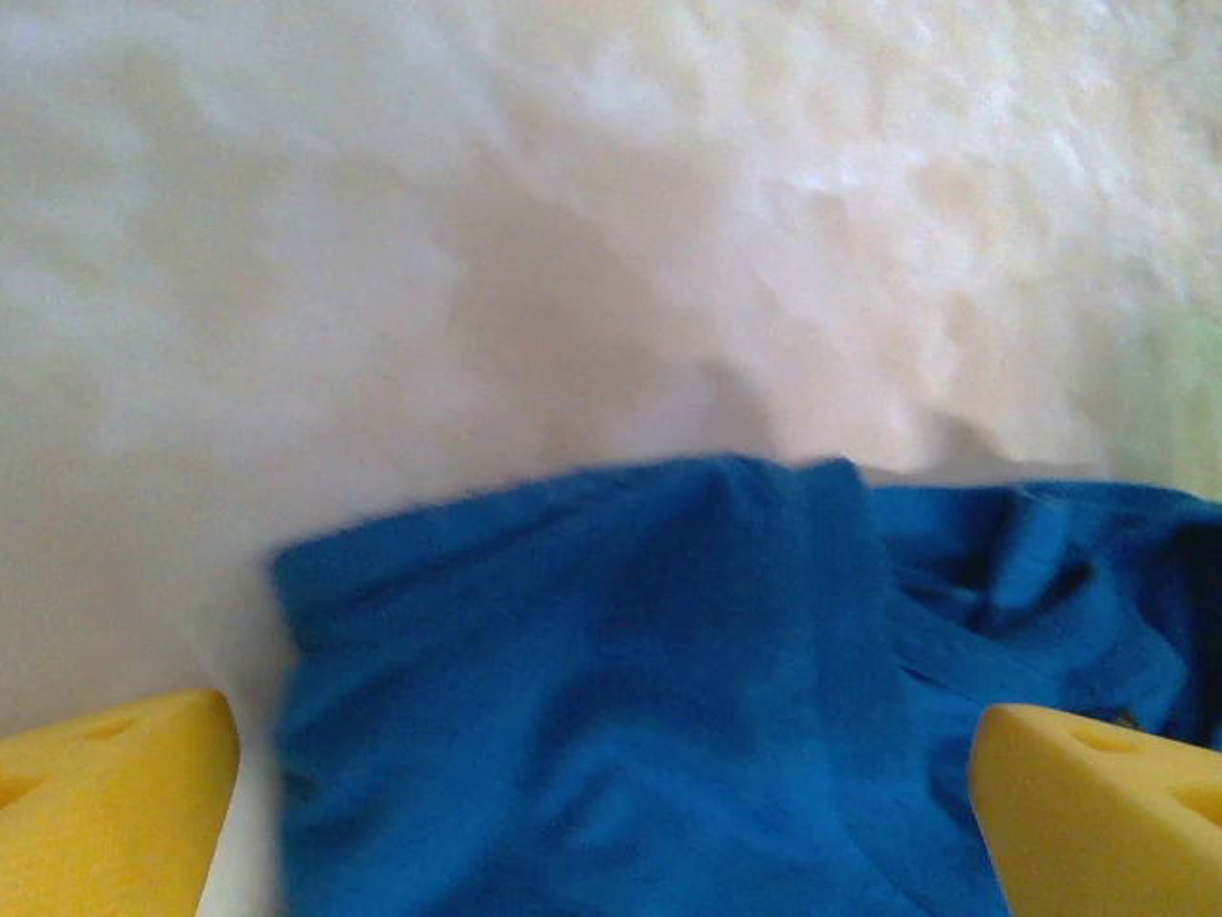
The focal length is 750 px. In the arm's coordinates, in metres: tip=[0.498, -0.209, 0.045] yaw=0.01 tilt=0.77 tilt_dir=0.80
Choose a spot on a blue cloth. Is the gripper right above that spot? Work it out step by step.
Blue cloth: at (690, 686)
Where the gripper would land: (545, 713)
Error right in the picture ~ 0.019 m
Error up in the picture ~ 0.003 m
Picture right, in the arm's axes = (cos(yaw), sin(yaw)) = (cos(0.01), sin(0.01)) = (1.000, 0.010)
Picture up, in the arm's axes = (-sin(yaw), cos(yaw)) = (-0.010, 1.000)
Move = error right * picture right + error up * picture up = 0.019 * (1.000, 0.010) + 0.003 * (-0.010, 1.000) = (0.019, 0.003) m
Goal = tip + move = (0.498, -0.209) + (0.019, 0.003) = (0.517, -0.206) m
Length of the move = sqrt(0.019**2 + 0.003**2) = 0.019 m
Lined up (within 0.02 m)? 0.019 < 0.02, so yes
